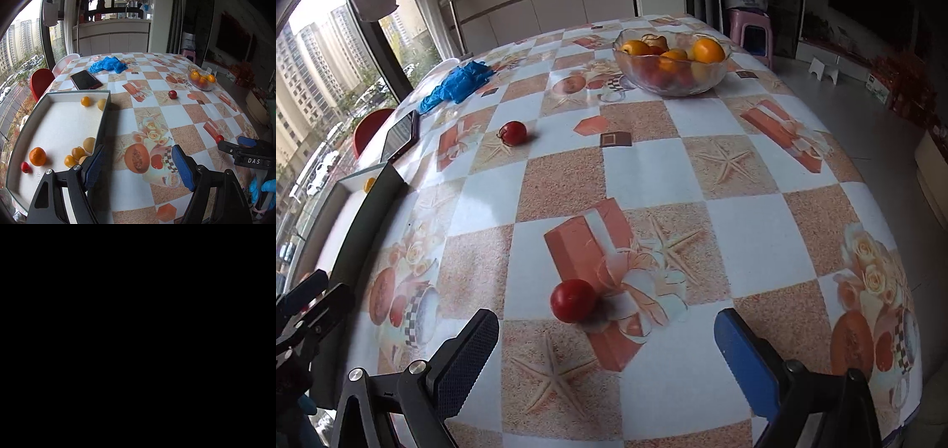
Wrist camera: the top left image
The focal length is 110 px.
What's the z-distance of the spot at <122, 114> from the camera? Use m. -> 0.229
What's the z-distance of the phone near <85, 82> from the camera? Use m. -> 0.302
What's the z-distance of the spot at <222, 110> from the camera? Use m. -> 0.266
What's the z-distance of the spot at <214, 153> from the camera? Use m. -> 0.171
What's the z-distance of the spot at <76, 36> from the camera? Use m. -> 0.987
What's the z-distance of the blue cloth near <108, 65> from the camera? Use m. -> 0.363
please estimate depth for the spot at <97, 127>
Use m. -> 0.199
